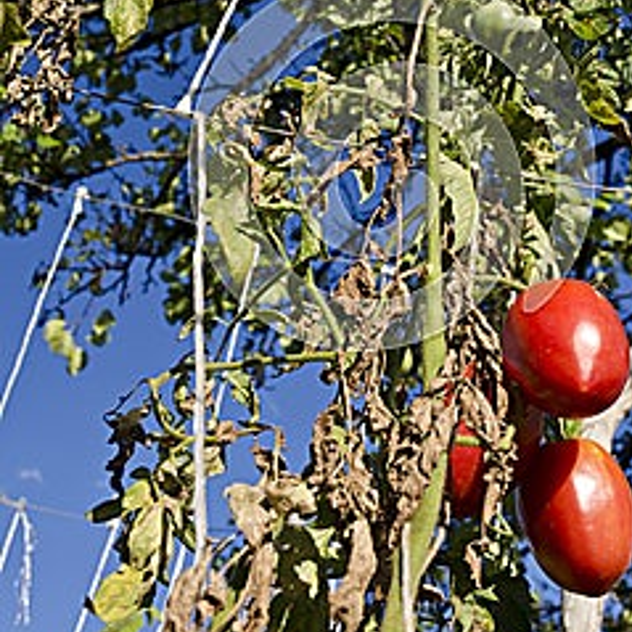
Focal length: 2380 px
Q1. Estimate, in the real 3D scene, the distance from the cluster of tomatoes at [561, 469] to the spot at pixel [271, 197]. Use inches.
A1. A string stretched from the cluster of tomatoes at [561, 469] to the spot at pixel [271, 197] would measure 7.8 inches.

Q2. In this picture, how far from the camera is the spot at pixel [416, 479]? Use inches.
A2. The picture puts the spot at pixel [416, 479] at a depth of 36.6 inches.

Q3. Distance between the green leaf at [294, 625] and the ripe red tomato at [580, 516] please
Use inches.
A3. The segment joining the green leaf at [294, 625] and the ripe red tomato at [580, 516] has a length of 7.6 inches.

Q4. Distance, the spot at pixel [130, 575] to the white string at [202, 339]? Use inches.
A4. From the spot at pixel [130, 575] to the white string at [202, 339] it is 4.1 inches.

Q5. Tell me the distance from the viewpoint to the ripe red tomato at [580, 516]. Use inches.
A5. The ripe red tomato at [580, 516] lies at roughly 44.2 inches from the camera.

